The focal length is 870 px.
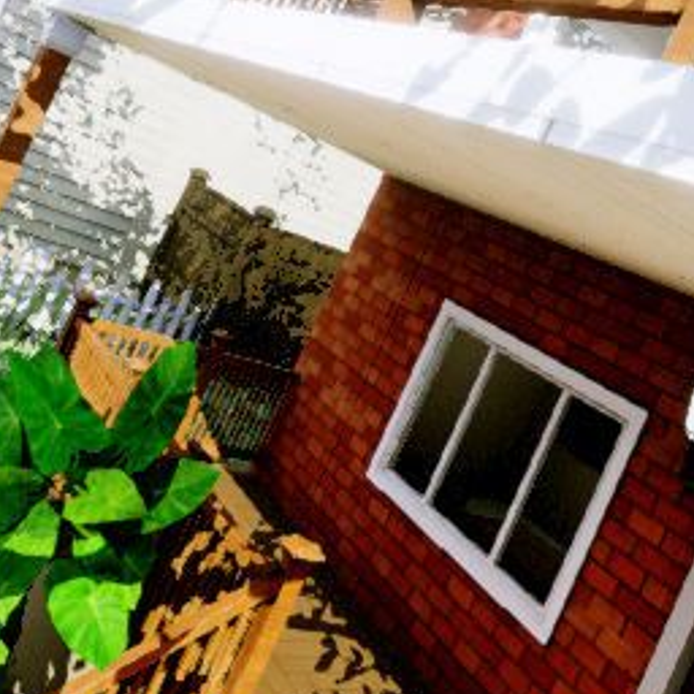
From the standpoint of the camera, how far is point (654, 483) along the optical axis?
4.66 m

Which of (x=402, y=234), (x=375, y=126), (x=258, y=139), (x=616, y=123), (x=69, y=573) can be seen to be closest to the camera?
(x=616, y=123)

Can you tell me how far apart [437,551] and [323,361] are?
213cm

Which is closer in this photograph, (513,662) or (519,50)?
(519,50)

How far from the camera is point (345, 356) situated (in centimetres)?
722

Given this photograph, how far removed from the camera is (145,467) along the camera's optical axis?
352 cm

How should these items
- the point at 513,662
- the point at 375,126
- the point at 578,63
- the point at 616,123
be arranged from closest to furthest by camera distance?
the point at 616,123, the point at 578,63, the point at 375,126, the point at 513,662

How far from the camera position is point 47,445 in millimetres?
3127

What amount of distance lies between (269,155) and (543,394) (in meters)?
8.27

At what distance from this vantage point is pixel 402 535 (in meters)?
6.17

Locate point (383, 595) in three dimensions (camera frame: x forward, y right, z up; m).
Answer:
(6.18, 0.30, -1.61)

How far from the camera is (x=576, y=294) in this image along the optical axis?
17.7ft

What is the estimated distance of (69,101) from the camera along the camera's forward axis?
45.2ft

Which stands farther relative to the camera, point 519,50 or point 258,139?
point 258,139

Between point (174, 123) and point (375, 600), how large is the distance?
412 inches

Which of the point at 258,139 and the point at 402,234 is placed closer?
the point at 402,234

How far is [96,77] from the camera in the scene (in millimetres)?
13801

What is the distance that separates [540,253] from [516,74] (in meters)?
4.08

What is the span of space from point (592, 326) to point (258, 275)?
8.25 metres

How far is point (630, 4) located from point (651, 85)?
0.29 metres

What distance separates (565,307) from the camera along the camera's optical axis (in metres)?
5.44

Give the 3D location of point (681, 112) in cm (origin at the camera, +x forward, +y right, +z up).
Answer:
(139, 58, 40)

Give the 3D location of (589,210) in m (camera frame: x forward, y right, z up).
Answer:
(2.57, 0.75, 0.42)
